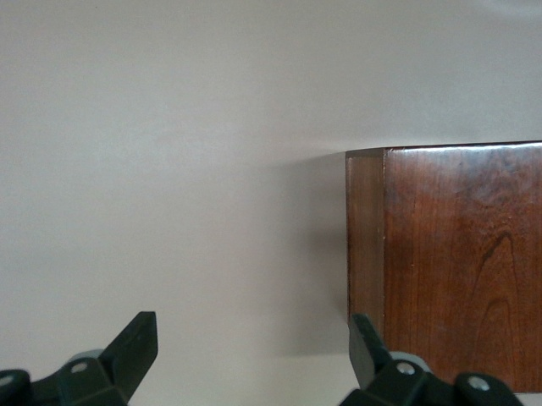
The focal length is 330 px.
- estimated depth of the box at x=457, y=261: 42.0 centimeters
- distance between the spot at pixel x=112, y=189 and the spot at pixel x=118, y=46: 26.0 centimeters
